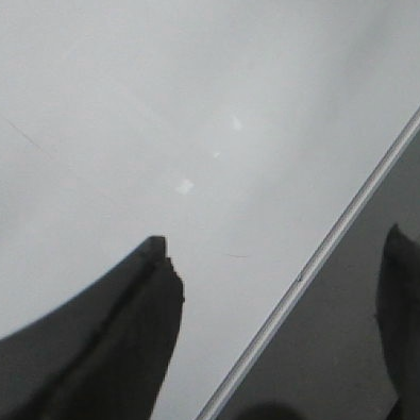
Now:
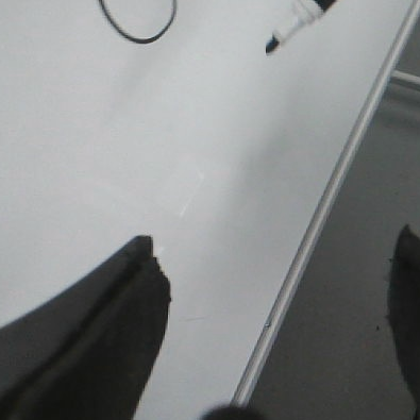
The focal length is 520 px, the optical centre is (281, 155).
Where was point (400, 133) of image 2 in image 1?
out of view
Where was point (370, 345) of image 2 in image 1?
[368, 327]
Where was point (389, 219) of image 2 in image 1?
[413, 211]
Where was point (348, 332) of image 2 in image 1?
[349, 310]
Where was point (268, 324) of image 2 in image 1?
[297, 283]
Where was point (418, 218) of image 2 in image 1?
out of view
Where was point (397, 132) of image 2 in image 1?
out of view
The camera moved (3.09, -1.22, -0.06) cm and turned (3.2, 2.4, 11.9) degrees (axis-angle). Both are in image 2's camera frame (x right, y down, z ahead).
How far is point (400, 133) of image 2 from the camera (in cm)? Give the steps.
In image 1: out of view, so can't triangulate
Depth by eye ≈ 128.1 cm
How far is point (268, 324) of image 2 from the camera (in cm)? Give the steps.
In image 1: (297, 283)
Lens distortion: small
Without the rotation = (297, 283) rotated by (-3.2, -2.4, -11.9) degrees = (305, 310)
Shift in x = 305 − 268 = 37 px
Pixels from centre = 305 − 281 = 24 px
Depth = (focal length × move right − pixels from centre × move ahead) / shift = (520 × 3.09 − 24 × (-0.06)) / 37 = (1606.8 − (-1.44)) / 37 = 1608.24 / 37 = 43.5 cm
